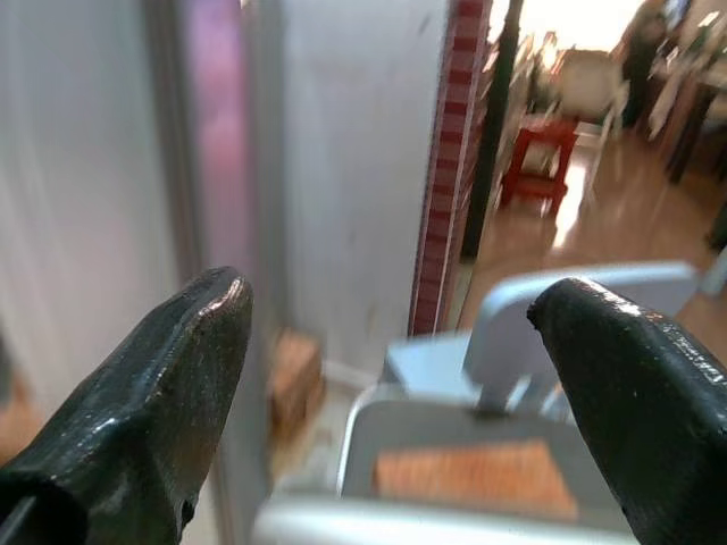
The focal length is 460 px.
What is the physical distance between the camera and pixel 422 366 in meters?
0.96

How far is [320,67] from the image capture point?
2.942ft

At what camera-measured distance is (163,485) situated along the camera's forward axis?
6.4 cm

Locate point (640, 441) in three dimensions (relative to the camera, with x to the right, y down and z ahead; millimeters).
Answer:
(42, 26, 70)

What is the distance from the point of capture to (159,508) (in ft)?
0.21

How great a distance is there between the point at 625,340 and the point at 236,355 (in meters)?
0.07

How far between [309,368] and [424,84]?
2.325ft

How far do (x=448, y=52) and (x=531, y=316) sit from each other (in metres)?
0.82

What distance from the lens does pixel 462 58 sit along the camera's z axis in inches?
31.93

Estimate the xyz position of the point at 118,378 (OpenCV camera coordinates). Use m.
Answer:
(-0.033, 0.015, 0.062)

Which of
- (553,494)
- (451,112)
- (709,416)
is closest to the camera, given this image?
(709,416)

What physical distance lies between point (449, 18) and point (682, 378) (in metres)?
0.88

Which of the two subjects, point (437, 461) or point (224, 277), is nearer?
point (224, 277)

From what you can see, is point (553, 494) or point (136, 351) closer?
point (136, 351)

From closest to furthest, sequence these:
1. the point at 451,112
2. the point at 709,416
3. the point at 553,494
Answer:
the point at 709,416 → the point at 553,494 → the point at 451,112

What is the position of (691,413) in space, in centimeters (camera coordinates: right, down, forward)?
(4.3, 1.9, 6.1)

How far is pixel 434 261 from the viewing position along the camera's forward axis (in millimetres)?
962

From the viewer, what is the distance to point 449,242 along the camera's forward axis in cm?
93.4

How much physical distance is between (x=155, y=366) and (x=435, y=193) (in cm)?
87.5

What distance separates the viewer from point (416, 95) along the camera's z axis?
2.851 ft

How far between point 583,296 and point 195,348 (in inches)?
2.81

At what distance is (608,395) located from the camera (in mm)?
77

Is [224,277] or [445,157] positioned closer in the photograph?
[224,277]
